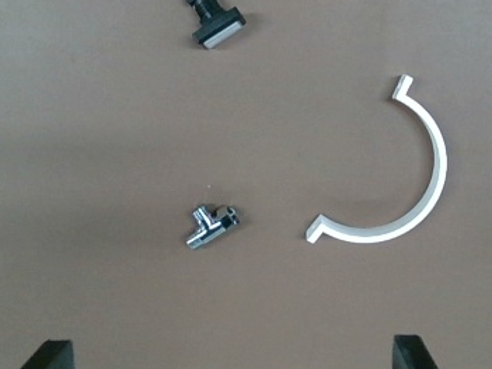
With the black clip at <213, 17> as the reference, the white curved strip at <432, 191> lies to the right in the picture.
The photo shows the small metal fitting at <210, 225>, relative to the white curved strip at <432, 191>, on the left.
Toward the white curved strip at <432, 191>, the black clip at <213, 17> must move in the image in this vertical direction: down.
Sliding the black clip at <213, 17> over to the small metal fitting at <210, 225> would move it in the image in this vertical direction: down.
